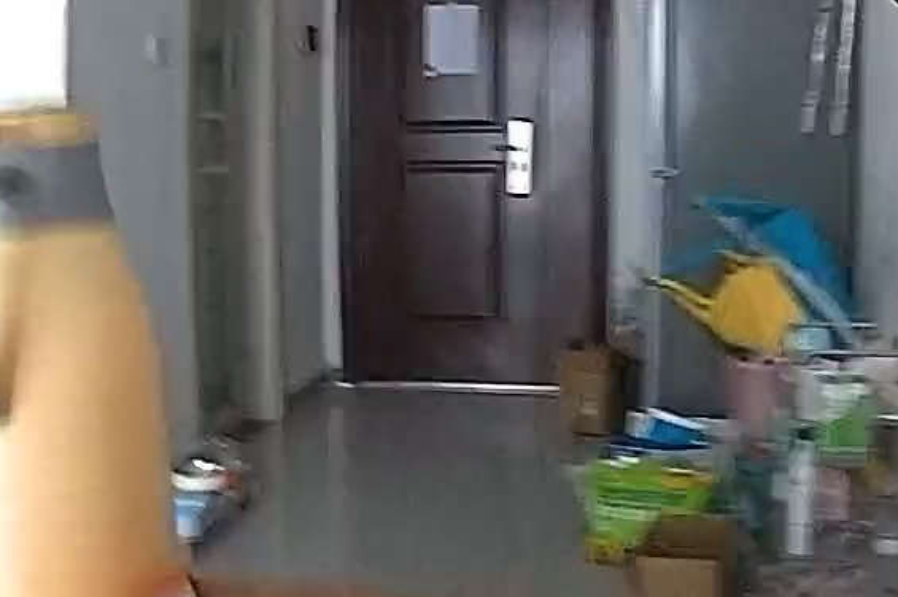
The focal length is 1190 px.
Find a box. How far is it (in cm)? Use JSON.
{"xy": [687, 562], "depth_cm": 225.4}
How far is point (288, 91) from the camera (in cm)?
438.1
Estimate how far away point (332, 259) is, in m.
5.008
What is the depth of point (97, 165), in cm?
58.8
